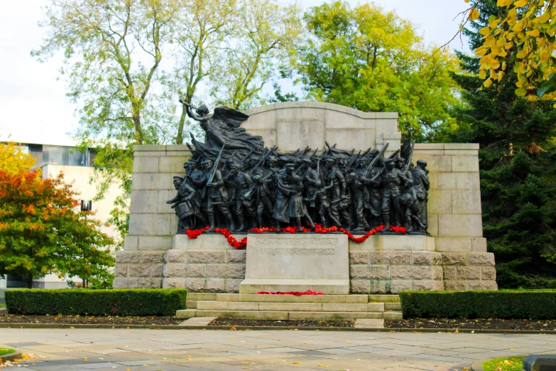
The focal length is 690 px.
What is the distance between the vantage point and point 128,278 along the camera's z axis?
22891 millimetres

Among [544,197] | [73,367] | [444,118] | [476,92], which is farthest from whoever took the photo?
[444,118]

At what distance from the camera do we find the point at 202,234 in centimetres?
2181

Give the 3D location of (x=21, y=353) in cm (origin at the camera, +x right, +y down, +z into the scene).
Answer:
(-396, 260, 1059)

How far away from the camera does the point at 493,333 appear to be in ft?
50.0

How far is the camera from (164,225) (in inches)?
918

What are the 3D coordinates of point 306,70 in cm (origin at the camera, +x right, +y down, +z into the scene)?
(165, -671, 3984)

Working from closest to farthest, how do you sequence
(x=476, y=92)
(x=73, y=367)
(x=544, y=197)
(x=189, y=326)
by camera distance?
(x=73, y=367) → (x=189, y=326) → (x=544, y=197) → (x=476, y=92)

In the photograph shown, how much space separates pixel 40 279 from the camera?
4931cm

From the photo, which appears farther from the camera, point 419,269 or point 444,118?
point 444,118

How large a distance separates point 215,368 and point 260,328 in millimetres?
6380

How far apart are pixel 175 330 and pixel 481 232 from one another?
1121cm

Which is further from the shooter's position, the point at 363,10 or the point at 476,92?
the point at 363,10

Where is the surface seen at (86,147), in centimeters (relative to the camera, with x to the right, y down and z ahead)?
(-991, -196, 3544)

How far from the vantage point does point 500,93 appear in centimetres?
2875

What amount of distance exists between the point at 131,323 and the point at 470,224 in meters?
11.6

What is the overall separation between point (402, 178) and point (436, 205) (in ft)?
6.96

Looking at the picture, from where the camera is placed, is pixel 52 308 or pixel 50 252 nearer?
pixel 52 308

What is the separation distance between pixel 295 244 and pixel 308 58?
917 inches

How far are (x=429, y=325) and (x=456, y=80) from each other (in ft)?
56.2

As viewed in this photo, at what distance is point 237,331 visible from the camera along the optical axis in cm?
1570

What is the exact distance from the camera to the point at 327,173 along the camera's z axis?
70.6 ft

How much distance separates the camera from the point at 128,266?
75.3 ft
